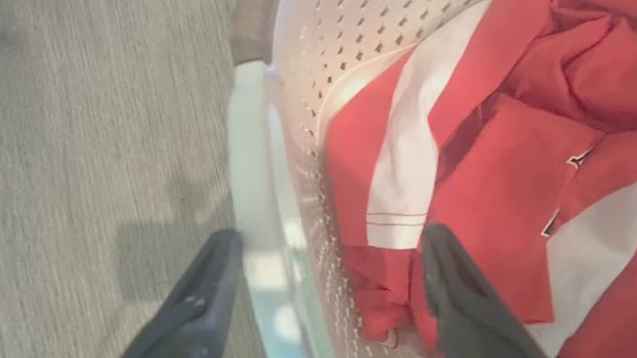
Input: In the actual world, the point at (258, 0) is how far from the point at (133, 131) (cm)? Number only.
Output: 18.3
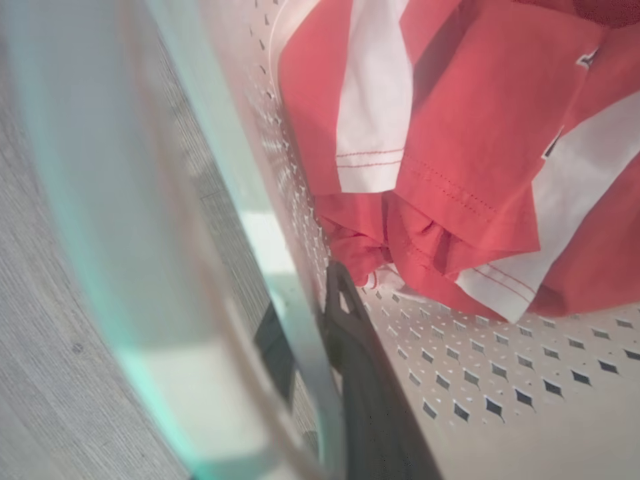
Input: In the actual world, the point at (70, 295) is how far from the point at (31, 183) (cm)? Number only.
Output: 10.0
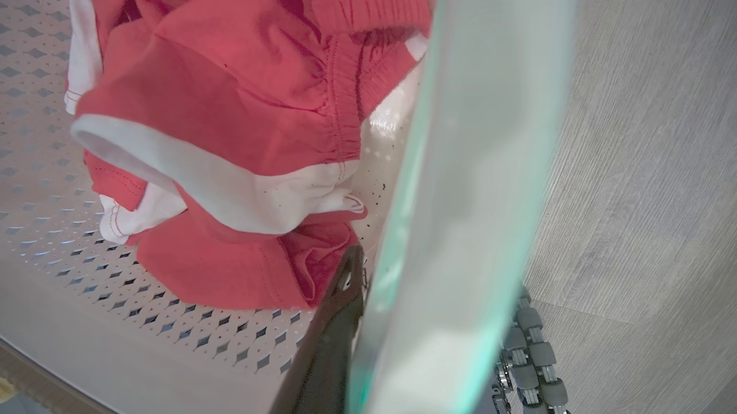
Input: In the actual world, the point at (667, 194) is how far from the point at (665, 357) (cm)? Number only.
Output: 25.4
